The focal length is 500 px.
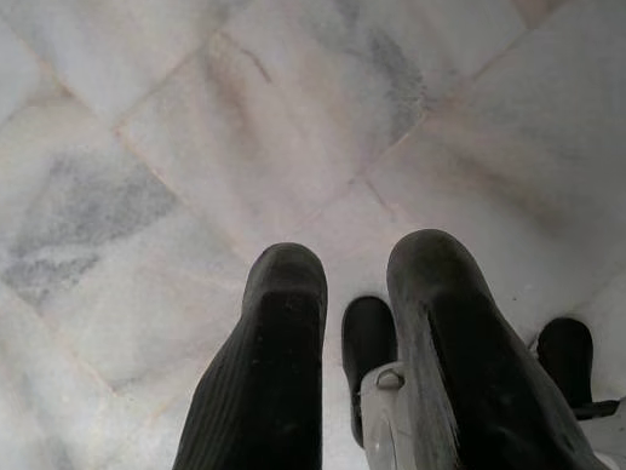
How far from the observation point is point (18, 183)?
2.248ft

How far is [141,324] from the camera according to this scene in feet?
2.194

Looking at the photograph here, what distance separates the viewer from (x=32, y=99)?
2.257ft

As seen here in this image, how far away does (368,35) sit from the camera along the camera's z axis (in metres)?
0.667

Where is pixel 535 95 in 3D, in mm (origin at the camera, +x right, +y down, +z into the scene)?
(300, -188, 653)

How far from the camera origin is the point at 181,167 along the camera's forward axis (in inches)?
26.52

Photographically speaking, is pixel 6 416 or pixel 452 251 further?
pixel 6 416

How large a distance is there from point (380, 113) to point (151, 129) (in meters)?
0.312

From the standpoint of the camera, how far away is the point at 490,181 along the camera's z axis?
0.652 meters

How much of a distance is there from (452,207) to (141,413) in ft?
1.651

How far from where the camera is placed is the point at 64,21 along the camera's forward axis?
2.263ft

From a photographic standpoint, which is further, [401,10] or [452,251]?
[401,10]

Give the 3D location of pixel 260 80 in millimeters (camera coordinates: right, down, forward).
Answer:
(-70, -209, 673)

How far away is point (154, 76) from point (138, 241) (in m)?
0.227

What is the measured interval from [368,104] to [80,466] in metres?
0.628

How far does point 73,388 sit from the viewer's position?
671 mm

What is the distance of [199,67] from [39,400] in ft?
1.658

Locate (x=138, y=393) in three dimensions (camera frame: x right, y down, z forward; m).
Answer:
(-0.236, 0.215, 0.666)

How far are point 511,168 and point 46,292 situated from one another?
653mm

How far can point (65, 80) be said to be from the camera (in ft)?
2.252
